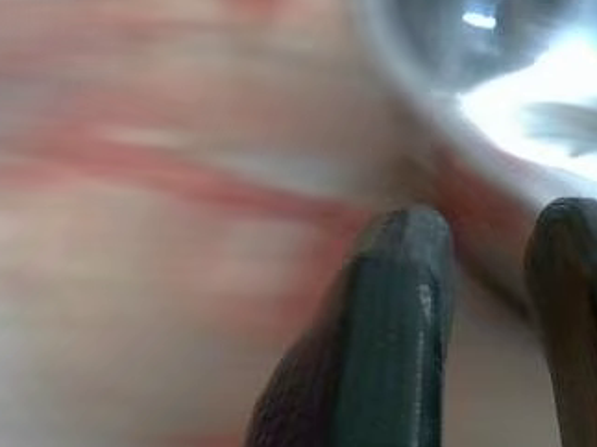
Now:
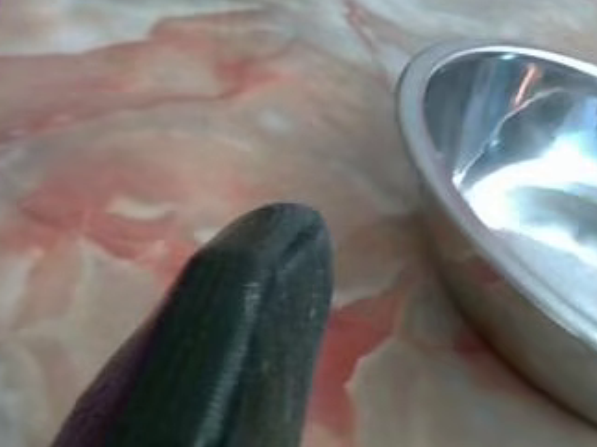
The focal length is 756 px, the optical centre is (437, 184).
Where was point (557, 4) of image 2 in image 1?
out of view
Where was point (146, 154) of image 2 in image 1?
[153, 80]
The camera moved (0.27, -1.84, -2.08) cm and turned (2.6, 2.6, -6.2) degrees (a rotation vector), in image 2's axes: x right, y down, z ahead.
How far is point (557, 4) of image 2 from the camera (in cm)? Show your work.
Match in image 1: out of view, so can't triangulate
Depth: about 52.8 cm
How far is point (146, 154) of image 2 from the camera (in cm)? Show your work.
Match in image 1: (153, 80)
Lens distortion: small
Corrected for the turn = (153, 80) rotated by (-2.6, -2.6, 6.2) degrees = (126, 81)
Disparity in y = 81 - 154 = -73 px
Pixels from centre = 81 - 184 = -103 px
Depth = (focal length * move down - pixels from centre * move ahead) / disparity = (756 * (-1.84) - (-103) * (-2.08)) / (-73) = (-1391.04 - 214.24) / (-73) = -1605.28 / (-73) = 22.0 cm
